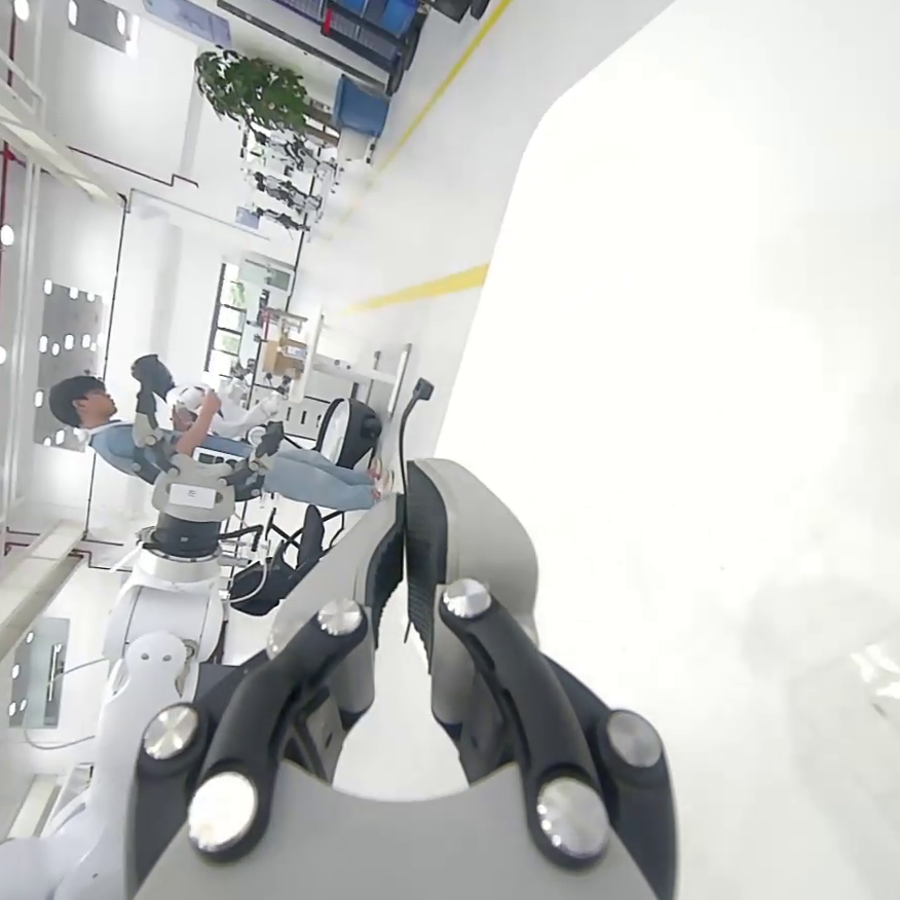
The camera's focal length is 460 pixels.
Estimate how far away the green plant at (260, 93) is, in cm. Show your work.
Physical span: about 105.4 cm
Endpoints: (197, 75), (308, 108)
Apparent span = sqrt((308 - 197)^2 + (108 - 75)^2) = 116 px
Distance from the camera = focal length * physical span / apparent span = 460 * 105.4 / 116 = 418.0 cm
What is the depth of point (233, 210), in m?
6.195
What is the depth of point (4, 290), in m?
5.577
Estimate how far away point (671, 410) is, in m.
0.267
